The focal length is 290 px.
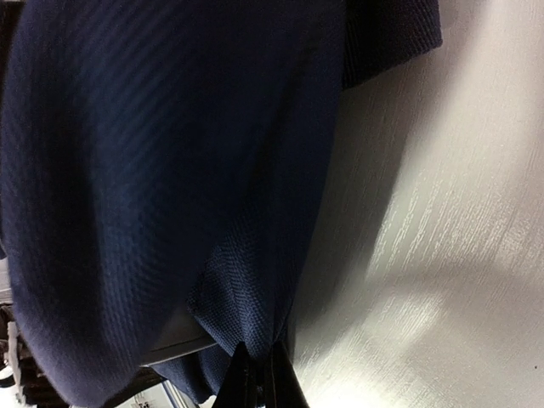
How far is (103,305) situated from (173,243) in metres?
0.03

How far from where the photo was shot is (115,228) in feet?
0.19

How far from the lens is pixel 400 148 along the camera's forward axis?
7.9 centimetres

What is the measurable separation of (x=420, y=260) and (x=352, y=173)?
3.6cm

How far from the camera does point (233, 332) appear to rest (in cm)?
9.0

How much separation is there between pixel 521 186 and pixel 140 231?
8.9cm

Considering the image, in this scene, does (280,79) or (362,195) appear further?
(362,195)

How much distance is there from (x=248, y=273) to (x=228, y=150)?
0.03 meters

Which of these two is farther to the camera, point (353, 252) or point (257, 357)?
point (353, 252)

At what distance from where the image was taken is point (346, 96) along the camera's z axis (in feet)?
0.30

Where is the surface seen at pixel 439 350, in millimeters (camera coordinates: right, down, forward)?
(53, 44, 71)

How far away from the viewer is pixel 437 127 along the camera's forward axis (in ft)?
0.23

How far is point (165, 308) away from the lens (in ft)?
0.23

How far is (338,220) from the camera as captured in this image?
0.10 metres

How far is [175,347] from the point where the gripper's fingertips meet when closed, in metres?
0.04

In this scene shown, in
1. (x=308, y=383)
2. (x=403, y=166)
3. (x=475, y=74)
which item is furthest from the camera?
(x=308, y=383)

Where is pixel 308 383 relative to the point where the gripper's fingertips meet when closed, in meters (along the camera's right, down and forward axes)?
(0.018, 0.034, 0.027)

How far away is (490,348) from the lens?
5.8 centimetres

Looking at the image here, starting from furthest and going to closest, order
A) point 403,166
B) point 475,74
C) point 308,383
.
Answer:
1. point 308,383
2. point 403,166
3. point 475,74

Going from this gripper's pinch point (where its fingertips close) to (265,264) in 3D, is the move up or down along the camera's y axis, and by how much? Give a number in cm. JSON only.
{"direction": "up", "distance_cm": 3.5}

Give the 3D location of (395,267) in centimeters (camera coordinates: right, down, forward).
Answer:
(4.0, 1.9, 8.4)

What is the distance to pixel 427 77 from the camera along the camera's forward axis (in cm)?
6.8

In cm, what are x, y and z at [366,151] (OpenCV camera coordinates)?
(3.2, -1.7, 8.8)

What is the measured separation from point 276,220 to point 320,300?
5.2 centimetres

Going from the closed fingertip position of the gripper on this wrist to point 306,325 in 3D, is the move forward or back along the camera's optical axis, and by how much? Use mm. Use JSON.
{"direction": "forward", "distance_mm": 26}

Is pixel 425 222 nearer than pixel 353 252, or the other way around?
pixel 425 222
